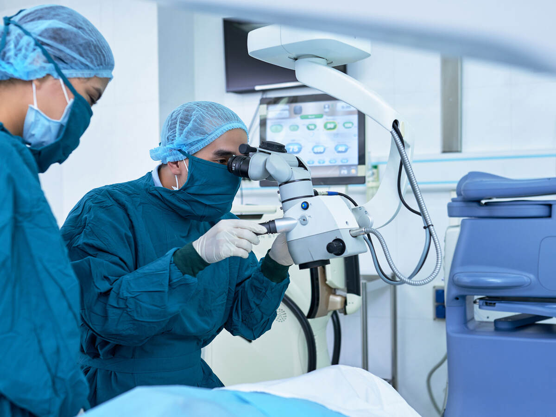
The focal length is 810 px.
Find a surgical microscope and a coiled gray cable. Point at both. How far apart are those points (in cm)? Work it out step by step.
Surgical microscope: at (296, 192), depth ≈ 207.5 cm
Coiled gray cable: at (423, 217), depth ≈ 195.6 cm
Offset across the image ≈ 31.2 cm
Depth offset = 207.5 - 195.6 = 11.9 cm
Total distance = sqrt(offset across the image^2 + depth offset^2) = sqrt(31.2^2 + 11.9^2) = 33.4 cm
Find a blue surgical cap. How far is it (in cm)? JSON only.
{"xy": [194, 129], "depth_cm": 234.3}
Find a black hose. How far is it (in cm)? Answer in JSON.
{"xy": [400, 173], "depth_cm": 211.2}
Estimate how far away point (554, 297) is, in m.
2.370
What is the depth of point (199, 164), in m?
2.304
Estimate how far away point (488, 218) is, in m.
2.459
